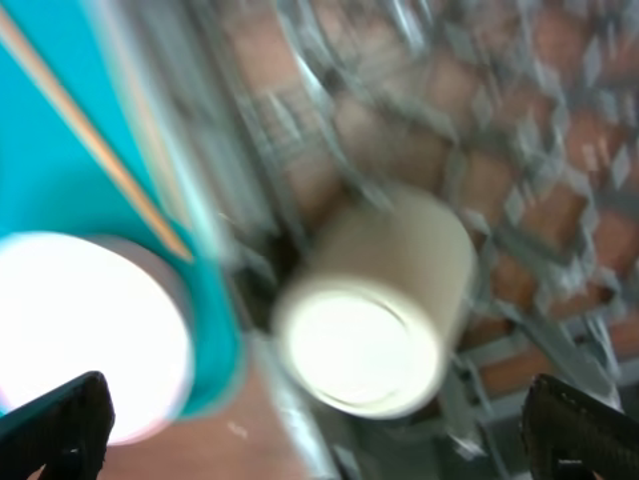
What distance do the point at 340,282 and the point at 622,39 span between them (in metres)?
0.18

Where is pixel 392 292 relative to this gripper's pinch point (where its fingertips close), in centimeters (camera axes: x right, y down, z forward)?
(2.3, -1.8, 3.8)

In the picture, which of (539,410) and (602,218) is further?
(602,218)

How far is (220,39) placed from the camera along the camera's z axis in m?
0.22

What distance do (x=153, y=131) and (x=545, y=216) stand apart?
0.22m

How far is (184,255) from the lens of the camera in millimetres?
257

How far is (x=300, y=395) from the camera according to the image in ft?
0.53

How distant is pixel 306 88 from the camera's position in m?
0.22

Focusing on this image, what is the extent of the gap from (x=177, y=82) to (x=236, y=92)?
0.238 ft

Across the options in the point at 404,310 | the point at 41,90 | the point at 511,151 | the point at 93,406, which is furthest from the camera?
the point at 41,90

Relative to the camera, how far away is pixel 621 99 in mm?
204

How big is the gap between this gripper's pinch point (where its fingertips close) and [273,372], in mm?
69

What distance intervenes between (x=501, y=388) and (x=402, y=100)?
17.2cm

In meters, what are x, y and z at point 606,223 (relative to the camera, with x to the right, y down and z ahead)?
(0.147, -0.009, 0.221)

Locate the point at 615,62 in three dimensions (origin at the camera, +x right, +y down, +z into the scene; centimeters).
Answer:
(13.8, -8.3, 19.9)

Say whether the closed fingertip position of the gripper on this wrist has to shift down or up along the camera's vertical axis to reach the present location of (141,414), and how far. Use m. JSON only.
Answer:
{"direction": "down", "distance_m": 0.062}

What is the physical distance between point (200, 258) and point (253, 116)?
8.9cm

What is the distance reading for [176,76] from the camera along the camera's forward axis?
155mm

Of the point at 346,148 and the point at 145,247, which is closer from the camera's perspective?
the point at 346,148

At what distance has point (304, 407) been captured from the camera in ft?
0.53

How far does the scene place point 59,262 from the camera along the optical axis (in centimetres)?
22.3

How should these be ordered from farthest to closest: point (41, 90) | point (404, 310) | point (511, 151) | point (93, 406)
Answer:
point (41, 90) → point (511, 151) → point (404, 310) → point (93, 406)

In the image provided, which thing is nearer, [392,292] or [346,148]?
[392,292]

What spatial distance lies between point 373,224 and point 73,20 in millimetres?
202

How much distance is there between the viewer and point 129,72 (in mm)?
235

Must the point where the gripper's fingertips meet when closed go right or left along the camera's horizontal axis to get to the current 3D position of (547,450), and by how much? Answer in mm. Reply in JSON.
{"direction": "right", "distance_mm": 47}

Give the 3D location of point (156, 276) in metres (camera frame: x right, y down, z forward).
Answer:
(-0.085, 0.019, 0.223)
